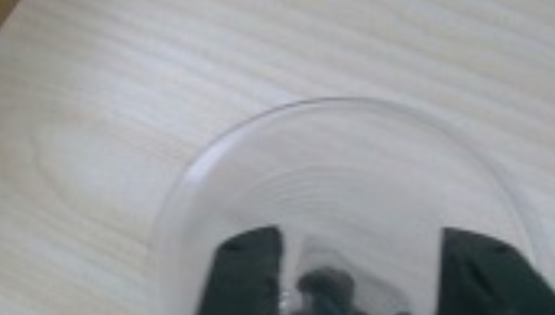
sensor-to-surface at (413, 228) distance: 22.8 cm
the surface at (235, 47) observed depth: 25.6 cm
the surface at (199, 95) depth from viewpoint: 24.6 cm
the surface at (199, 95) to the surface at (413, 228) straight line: 8.5 cm
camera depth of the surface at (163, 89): 24.6 cm
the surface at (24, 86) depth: 24.4 cm
